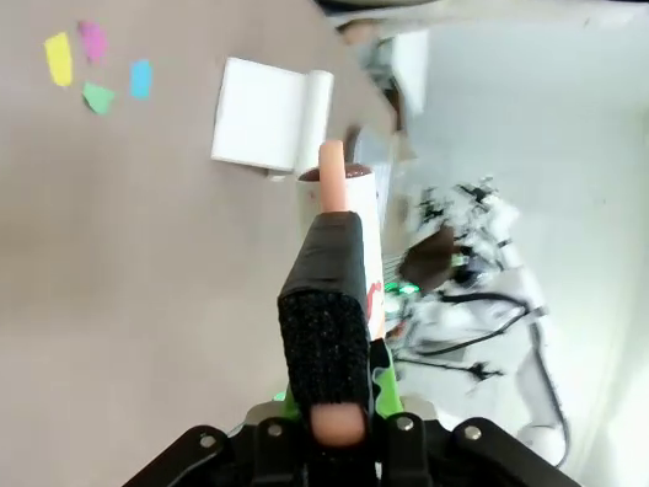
**distance from the surface at column 569, row 218 to the surface at column 53, row 202? Measure in m.**
4.31 metres

**camera to the surface at column 604, row 449 distance pls
Measure in m.**
3.13 metres

**Which is more close to camera, the surface at column 53, row 202 or the surface at column 595, row 138?**
the surface at column 53, row 202

**Taking 2 metres as the threshold, is the surface at column 569, row 218 beyond it from the camera?**
yes

